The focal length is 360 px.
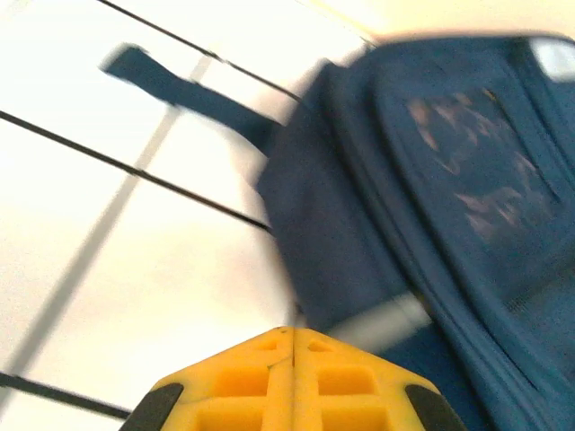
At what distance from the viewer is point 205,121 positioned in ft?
0.680

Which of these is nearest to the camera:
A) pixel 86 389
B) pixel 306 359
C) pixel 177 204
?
pixel 306 359

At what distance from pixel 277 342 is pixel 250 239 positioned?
108 mm

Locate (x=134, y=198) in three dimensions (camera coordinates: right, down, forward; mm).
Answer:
(-75, -9, 174)

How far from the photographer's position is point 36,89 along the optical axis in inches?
7.07

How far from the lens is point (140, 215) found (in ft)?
0.563

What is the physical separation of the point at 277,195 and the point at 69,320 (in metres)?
0.109

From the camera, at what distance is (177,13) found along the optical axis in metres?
0.235

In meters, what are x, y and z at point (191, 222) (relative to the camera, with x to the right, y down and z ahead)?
(-0.047, 0.002, 0.179)

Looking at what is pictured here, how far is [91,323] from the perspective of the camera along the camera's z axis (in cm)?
14.6

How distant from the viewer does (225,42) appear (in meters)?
0.239

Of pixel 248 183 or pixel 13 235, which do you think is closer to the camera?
pixel 13 235

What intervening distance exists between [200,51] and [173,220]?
0.395 ft

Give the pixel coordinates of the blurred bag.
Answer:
[431, 180]

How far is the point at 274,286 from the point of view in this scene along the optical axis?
0.180m

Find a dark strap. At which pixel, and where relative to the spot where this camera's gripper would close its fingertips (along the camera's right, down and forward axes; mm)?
(180, 85), offset (-64, -112, 115)

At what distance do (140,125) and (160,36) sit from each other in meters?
0.071

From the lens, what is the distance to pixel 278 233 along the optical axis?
0.598 ft

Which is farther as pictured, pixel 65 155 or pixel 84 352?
pixel 65 155
